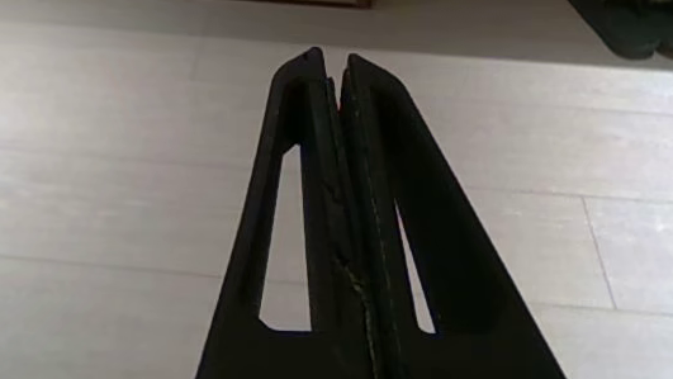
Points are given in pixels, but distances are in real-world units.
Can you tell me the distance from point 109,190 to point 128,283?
162 millimetres

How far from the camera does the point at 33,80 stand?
123.6 centimetres

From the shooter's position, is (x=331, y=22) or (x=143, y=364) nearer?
(x=143, y=364)

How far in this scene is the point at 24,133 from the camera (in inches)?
45.18

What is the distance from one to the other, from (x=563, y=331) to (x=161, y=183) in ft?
1.76

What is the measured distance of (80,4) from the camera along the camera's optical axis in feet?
4.56

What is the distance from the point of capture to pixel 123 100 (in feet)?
4.00

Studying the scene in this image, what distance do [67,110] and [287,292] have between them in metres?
0.48

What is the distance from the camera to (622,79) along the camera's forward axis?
135.9cm

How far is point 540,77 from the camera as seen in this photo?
134.8 cm

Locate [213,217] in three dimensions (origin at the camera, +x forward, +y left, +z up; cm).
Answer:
(106.0, 16.0, -3.4)

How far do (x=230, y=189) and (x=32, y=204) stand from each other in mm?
259

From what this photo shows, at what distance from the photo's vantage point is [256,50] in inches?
52.71

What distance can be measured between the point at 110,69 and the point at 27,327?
494 millimetres

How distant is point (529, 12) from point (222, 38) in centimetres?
55.9

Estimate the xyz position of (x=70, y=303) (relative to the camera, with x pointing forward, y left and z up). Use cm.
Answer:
(94.3, 30.9, -13.1)

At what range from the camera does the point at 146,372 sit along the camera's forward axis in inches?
35.10

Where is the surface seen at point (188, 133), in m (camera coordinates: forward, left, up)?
(1.178, 0.217, 0.082)

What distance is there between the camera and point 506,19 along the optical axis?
1460 mm
